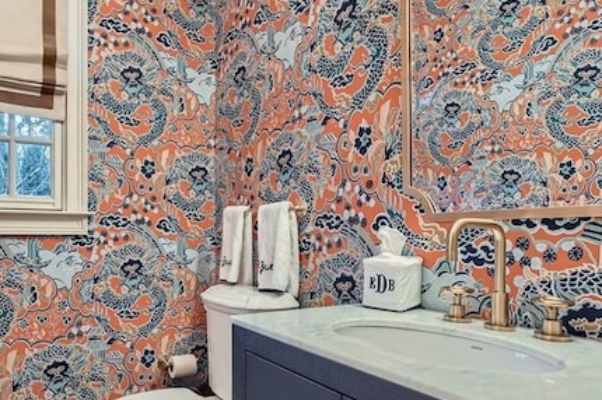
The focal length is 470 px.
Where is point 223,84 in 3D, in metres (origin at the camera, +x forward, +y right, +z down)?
(2.34, -0.38, -0.56)

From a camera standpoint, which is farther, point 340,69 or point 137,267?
point 137,267

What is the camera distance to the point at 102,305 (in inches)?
79.4

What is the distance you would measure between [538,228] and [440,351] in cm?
36

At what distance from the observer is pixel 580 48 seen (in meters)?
1.06

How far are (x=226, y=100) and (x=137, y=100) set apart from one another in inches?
16.2

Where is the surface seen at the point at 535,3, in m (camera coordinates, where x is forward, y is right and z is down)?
(1.15, 0.53, -0.44)

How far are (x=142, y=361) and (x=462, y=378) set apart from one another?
1.77m

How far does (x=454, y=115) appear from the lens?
51.4 inches

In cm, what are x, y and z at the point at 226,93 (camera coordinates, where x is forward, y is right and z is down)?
(231, -37, -51)

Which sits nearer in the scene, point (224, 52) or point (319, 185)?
point (319, 185)

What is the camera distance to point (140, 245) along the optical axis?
6.98 feet

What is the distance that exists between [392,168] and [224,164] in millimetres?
1068

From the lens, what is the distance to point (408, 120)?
1398 mm

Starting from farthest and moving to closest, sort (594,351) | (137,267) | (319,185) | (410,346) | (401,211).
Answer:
(137,267) > (319,185) > (401,211) > (410,346) > (594,351)

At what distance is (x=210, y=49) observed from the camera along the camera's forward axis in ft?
7.86

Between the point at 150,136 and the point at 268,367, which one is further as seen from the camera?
the point at 150,136

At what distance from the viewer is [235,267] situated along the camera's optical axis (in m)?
1.93

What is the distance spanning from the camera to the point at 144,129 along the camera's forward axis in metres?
2.18

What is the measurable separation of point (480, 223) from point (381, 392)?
1.61ft

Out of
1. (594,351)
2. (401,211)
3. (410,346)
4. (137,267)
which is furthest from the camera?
(137,267)

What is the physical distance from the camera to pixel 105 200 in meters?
2.06

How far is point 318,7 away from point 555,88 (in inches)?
36.5
